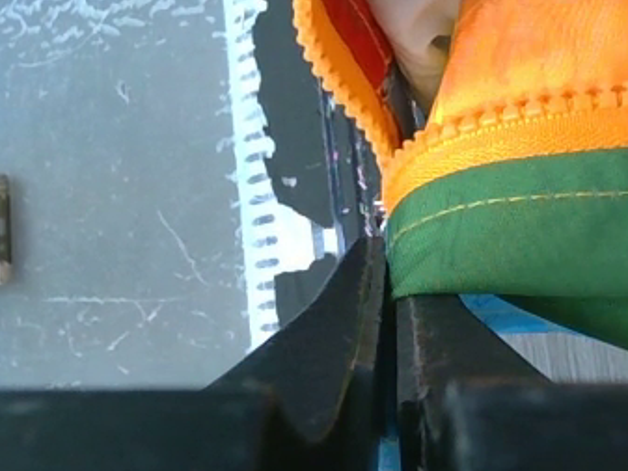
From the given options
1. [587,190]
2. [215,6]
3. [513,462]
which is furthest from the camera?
[215,6]

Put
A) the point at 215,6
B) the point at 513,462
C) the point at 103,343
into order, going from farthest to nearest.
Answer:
the point at 103,343 > the point at 215,6 > the point at 513,462

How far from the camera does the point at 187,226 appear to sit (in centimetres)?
45.8

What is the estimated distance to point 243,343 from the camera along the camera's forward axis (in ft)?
1.393

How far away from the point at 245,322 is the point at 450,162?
0.320 metres

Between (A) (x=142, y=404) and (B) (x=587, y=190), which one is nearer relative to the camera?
(A) (x=142, y=404)

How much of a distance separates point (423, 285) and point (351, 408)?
0.131ft

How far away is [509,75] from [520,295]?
3.2cm

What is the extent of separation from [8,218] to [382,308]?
53.1 cm

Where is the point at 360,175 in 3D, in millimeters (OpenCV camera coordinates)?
(23, -28, 376)

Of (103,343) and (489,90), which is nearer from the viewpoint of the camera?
(489,90)

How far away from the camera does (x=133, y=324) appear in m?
0.491

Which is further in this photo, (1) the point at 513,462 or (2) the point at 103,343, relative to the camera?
(2) the point at 103,343

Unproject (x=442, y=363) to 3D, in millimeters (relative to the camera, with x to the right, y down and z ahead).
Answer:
(14, 14, 89)

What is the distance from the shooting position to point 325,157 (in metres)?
0.386

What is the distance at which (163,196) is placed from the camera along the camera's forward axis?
18.63 inches

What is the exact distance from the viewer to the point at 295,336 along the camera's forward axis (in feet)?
0.326

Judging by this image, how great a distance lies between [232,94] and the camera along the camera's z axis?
0.433 m

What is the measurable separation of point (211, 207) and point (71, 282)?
0.142 meters

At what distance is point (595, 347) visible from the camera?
0.294 metres

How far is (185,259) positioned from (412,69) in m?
0.331

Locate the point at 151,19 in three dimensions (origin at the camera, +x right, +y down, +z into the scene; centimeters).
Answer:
(-9.6, -12.9, 48.5)

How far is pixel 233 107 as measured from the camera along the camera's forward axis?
0.432 m
